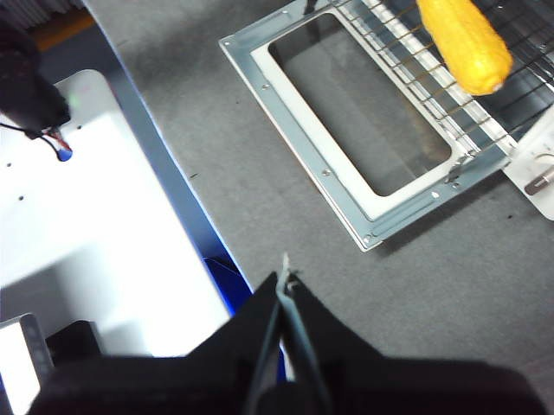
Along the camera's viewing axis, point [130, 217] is 42.8 cm out.
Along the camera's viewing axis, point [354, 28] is 43.6 cm out.
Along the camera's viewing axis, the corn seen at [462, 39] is 32.0 cm out.
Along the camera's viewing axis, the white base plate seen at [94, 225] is 42.9 cm out.
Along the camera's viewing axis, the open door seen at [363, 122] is 43.8 cm out.
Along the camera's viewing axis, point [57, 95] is 46.0 cm out.
